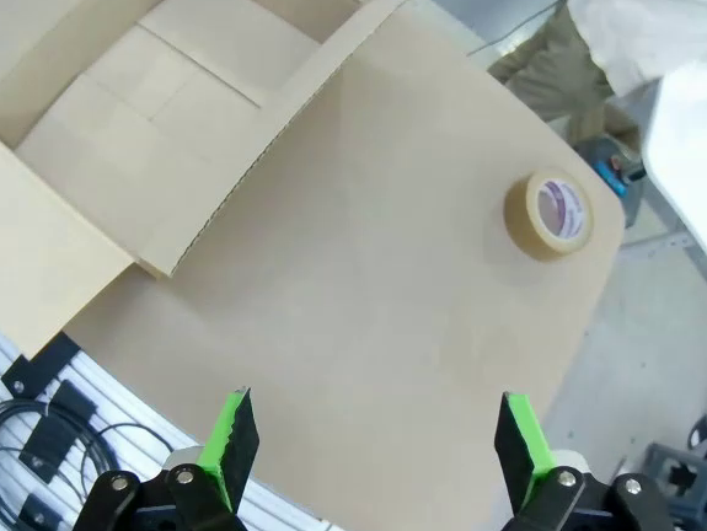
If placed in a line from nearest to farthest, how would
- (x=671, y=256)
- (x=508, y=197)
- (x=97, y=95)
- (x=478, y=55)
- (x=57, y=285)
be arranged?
(x=57, y=285)
(x=97, y=95)
(x=508, y=197)
(x=478, y=55)
(x=671, y=256)

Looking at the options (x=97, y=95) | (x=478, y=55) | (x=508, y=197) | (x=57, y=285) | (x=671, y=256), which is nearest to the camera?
(x=57, y=285)

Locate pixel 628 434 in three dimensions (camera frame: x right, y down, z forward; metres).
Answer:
(1.259, 0.764, 1.658)

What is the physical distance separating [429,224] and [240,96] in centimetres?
27.0

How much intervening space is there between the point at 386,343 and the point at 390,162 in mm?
211

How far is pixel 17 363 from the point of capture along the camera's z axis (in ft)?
1.578

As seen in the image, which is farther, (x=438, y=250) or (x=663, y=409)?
(x=663, y=409)

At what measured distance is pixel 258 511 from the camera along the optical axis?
546 millimetres

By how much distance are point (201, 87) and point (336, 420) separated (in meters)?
0.408

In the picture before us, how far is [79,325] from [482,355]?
0.456m

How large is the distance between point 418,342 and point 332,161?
227 mm

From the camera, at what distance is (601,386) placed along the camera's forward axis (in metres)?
1.648

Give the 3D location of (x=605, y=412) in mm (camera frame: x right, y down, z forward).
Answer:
(1089, 628, 1636)

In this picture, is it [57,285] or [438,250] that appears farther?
[438,250]

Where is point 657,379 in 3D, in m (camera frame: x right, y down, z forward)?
(1.471, 0.541, 1.755)

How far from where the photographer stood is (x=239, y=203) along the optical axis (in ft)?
1.529

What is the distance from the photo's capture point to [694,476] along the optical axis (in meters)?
1.494

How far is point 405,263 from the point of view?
503 millimetres

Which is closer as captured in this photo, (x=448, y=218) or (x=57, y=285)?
(x=57, y=285)

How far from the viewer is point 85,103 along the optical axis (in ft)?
1.426

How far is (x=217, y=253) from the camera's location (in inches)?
17.78

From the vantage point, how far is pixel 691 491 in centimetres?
142.1

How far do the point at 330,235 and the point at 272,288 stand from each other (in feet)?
0.281
